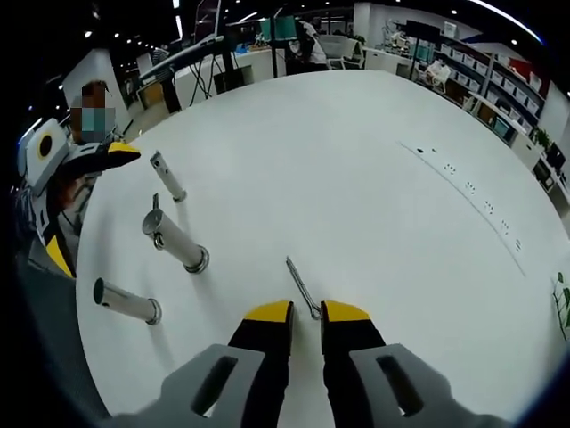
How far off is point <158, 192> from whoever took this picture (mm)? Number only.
199

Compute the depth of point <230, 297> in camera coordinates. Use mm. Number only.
128

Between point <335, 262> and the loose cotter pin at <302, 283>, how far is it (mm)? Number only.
31

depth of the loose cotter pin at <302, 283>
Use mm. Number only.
132

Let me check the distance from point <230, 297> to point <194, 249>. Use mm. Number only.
47

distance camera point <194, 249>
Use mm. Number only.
132

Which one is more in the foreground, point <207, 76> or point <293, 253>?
point <293, 253>

